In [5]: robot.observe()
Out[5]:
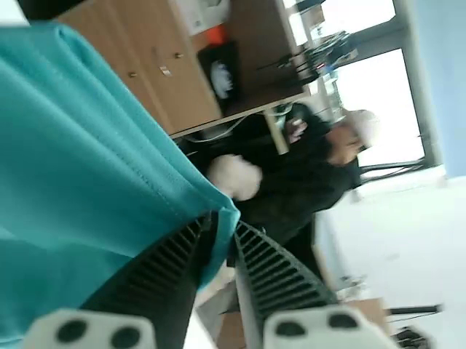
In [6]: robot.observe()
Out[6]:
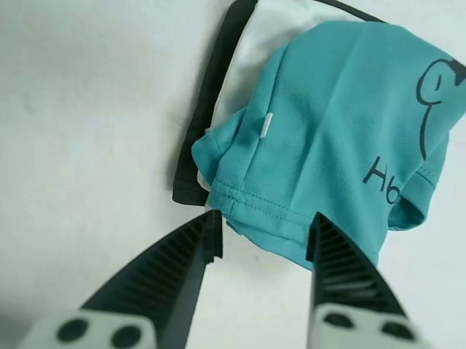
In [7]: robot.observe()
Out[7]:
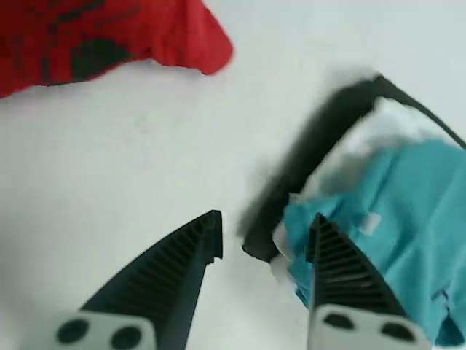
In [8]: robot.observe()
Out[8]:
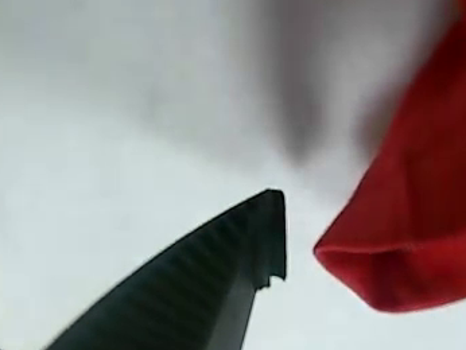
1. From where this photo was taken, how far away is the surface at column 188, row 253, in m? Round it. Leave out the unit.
0.1
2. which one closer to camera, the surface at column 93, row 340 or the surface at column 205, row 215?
surface at column 93, row 340
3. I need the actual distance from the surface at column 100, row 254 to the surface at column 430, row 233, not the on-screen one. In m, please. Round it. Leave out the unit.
0.1
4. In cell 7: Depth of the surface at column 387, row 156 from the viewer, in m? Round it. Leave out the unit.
0.2
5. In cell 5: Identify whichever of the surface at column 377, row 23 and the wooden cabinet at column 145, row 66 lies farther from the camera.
surface at column 377, row 23
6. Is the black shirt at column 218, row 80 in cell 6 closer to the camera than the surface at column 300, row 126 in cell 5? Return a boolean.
True
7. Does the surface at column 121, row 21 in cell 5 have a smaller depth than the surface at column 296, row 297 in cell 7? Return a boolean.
False
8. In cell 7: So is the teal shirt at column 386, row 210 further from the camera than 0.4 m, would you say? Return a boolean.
False
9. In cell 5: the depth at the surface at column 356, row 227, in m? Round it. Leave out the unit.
2.2
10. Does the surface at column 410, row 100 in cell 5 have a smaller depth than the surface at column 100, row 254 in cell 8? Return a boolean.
False
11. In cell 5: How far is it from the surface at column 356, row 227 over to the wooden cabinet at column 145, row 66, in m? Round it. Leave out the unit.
1.7
